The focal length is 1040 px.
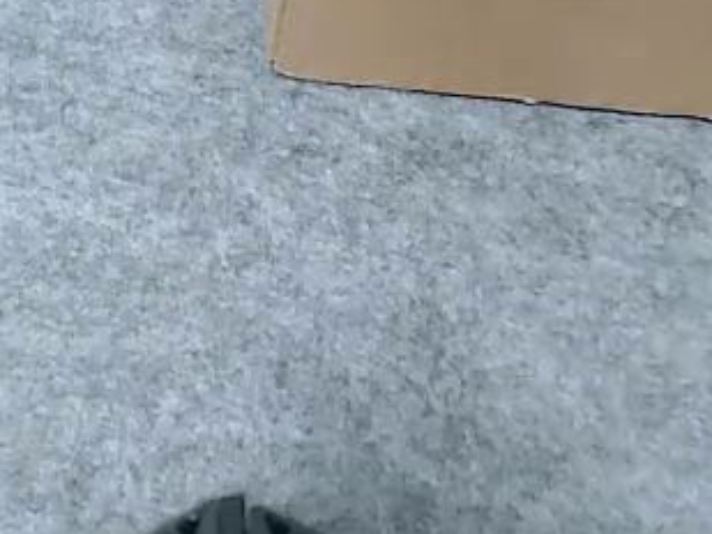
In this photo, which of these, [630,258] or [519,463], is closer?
[519,463]

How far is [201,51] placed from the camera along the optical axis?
0.258m

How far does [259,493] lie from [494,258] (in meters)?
0.082

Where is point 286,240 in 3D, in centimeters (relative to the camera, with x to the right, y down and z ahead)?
(-1.5, -0.6, 22.9)

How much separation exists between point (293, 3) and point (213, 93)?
0.029 m

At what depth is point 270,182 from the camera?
0.779 ft

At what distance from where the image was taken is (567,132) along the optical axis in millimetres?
271

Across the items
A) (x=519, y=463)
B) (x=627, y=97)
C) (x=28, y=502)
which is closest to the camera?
(x=28, y=502)

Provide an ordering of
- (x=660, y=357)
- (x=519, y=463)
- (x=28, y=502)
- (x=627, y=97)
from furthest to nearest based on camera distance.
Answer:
(x=627, y=97) > (x=660, y=357) > (x=519, y=463) > (x=28, y=502)

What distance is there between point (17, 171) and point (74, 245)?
0.075 ft

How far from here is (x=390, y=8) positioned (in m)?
0.244

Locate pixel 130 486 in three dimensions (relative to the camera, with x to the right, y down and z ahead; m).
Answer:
(-0.041, 0.040, 0.186)

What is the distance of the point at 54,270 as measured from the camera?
21.0 centimetres

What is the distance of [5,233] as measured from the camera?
0.700 feet

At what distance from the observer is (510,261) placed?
240mm

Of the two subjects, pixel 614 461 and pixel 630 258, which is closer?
pixel 614 461

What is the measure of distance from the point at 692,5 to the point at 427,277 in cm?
9.0

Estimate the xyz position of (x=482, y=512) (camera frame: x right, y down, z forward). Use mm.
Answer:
(25, 47, 199)

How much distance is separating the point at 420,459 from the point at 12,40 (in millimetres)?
137

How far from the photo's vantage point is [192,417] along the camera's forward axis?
197 mm

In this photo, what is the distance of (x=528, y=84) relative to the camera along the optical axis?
0.875ft

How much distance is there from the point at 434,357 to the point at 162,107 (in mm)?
87

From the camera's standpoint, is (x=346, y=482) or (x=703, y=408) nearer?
(x=346, y=482)
